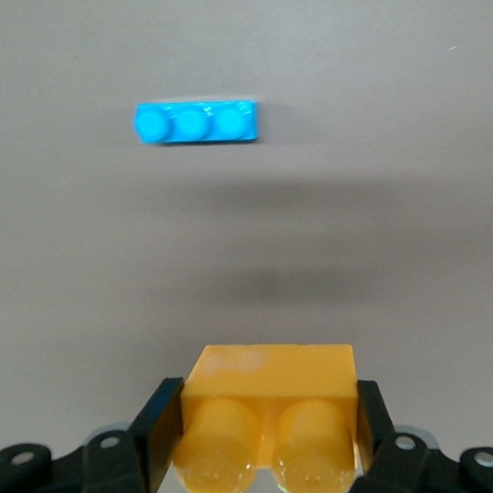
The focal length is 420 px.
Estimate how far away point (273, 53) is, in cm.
36.2
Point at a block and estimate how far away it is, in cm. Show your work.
Pixel: (219, 121)
Opposite edges: (135, 123), (256, 120)
Size in pixels = sqrt((256 - 135)^2 + (123 - 120)^2) = 121 px
Real size ≈ 9.6 cm
Distance from the camera = focal length * real size / size in pixels = 420 * 9.6 / 121 = 33.3 cm
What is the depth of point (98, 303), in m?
0.433
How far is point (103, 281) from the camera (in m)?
0.425
